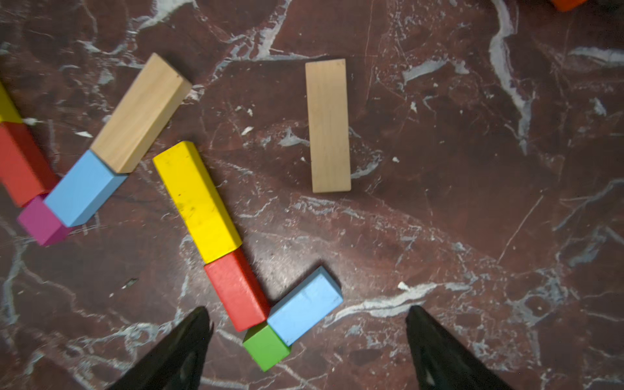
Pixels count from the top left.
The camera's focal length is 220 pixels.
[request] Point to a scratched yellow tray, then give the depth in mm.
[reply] Not in the image
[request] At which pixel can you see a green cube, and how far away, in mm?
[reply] (266, 346), 185 mm
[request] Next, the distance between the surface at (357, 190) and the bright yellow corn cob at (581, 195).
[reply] Not in the image
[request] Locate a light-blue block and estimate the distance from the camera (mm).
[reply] (305, 305), 180 mm
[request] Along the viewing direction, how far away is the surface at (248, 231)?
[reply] ~191 mm
